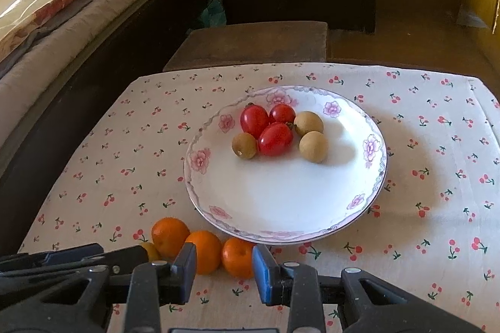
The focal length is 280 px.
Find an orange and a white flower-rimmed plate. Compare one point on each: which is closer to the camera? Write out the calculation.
Orange: pixel (209, 247), depth: about 21.3 cm
White flower-rimmed plate: pixel (284, 199), depth: about 24.2 cm
Comparison: 21.3 < 24.2
Answer: orange
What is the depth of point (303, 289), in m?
0.08
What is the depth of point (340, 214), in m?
0.20
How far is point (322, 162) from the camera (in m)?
0.25
